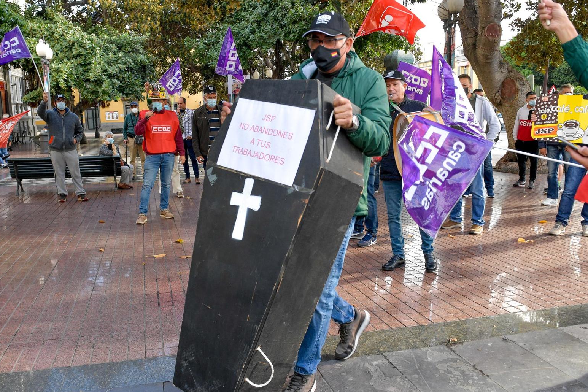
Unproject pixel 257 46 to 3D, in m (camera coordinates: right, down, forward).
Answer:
(-1.49, -6.12, 22.32)

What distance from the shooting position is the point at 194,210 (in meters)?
9.39

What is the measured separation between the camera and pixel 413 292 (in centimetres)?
495

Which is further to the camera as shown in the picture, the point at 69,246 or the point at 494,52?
the point at 494,52

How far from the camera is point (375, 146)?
2638 millimetres

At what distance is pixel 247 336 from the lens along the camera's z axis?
8.19 feet

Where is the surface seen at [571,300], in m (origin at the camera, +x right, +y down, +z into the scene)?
(2.32, 0.87, 4.68)

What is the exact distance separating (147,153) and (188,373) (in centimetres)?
595

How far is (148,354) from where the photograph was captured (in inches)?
145

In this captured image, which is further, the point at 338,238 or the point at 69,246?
the point at 69,246

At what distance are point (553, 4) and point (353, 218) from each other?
1301 millimetres

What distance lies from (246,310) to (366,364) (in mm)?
1313

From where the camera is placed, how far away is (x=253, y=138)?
2.63 m

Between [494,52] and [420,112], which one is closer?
[420,112]

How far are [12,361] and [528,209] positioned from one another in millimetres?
7899

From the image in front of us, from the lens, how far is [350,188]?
2.56 m

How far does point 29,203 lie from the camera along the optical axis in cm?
1016

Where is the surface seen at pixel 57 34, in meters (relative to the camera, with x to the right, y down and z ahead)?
(-9.72, -6.65, 22.14)

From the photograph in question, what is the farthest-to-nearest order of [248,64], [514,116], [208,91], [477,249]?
[248,64] → [514,116] → [208,91] → [477,249]

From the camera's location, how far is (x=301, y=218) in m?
2.38

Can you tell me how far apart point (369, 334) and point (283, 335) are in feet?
4.92

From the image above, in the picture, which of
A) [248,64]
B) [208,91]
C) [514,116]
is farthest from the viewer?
[248,64]

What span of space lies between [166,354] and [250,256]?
1582mm
